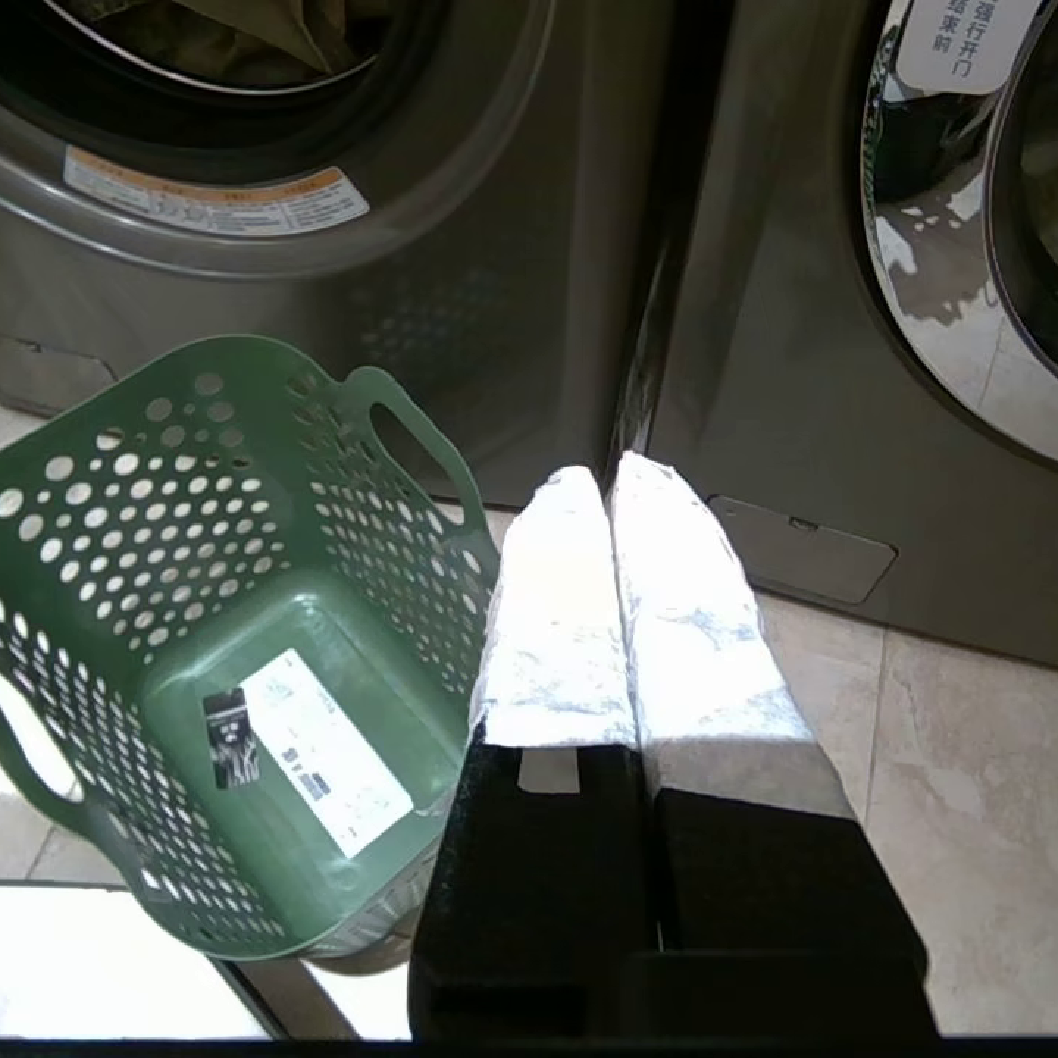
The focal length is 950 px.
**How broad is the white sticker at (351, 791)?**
7.1 cm

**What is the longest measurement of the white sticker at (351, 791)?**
19.2 cm

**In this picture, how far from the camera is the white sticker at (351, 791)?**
83.4 cm

